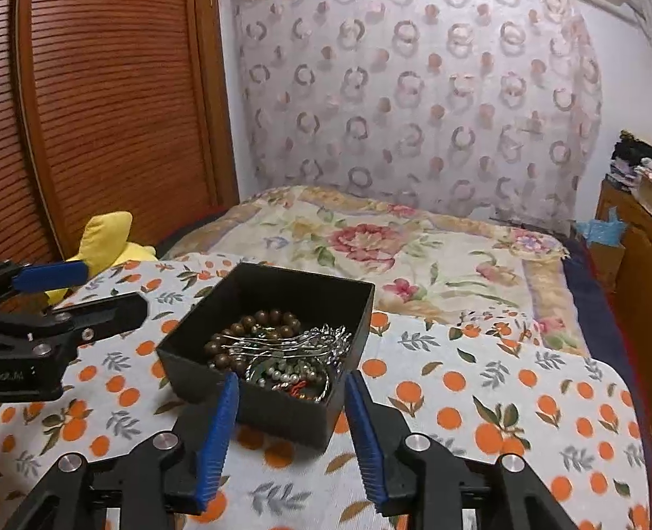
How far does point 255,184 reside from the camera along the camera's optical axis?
2330 mm

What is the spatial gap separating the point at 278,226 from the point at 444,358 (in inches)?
37.14

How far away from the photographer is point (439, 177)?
74.17 inches

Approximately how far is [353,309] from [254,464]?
0.490ft

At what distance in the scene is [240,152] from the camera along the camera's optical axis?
2168 millimetres

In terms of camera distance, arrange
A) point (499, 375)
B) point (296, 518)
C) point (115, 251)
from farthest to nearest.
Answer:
point (115, 251), point (499, 375), point (296, 518)

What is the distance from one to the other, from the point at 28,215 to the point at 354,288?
866 millimetres

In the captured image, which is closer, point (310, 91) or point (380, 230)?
point (380, 230)

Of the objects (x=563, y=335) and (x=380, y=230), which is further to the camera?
(x=380, y=230)

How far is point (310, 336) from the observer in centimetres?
27.5

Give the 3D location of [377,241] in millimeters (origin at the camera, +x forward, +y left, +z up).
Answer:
(1105, -177, 81)

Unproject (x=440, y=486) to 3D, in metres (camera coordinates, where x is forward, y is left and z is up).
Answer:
(0.059, -0.028, -0.049)

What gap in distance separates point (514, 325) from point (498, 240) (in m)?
0.651

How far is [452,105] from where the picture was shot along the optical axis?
1655mm

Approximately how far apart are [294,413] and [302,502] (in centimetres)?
5.9

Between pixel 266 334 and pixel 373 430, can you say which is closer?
pixel 373 430

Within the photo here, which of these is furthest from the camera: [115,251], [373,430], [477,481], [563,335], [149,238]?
[149,238]

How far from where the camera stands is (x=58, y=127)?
58.8 centimetres

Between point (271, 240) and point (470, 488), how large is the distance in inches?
40.87

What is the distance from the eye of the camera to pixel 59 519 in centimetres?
3.2

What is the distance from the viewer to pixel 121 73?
0.738 m

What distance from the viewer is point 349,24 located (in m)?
1.586

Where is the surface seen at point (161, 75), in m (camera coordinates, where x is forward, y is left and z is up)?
(0.898, 0.543, 0.682)
